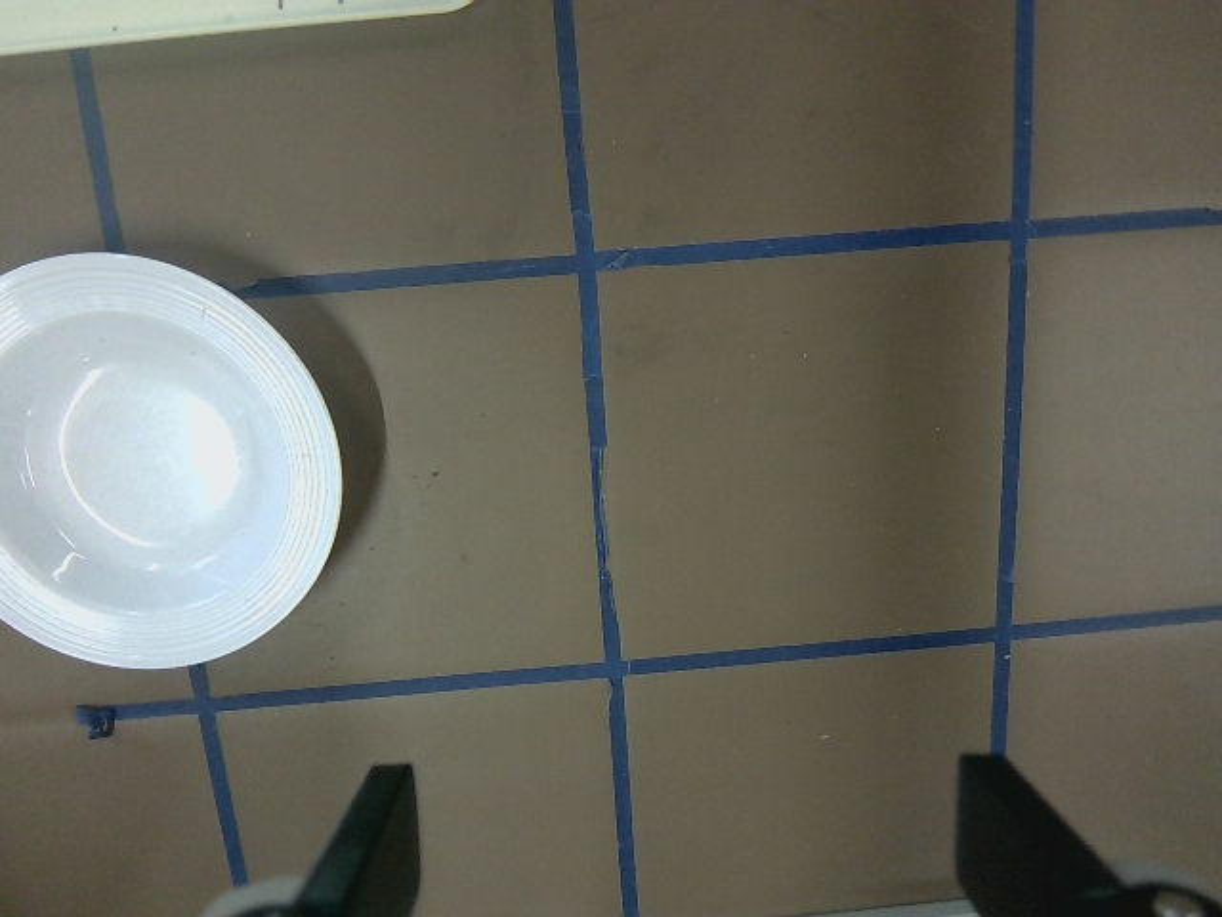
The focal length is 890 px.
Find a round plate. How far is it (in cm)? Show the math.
Position in the image: (172, 488)
Opposite edges: (170, 266), (170, 665)
Apparent size = 665 − 266 = 399 px
True size ≈ 21.4 cm
Depth = focal length × true size ÷ apparent size = 890 × 21.4 ÷ 399 = 47.7 cm
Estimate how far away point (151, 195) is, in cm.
46.0
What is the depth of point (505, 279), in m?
0.48
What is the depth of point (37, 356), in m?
0.45
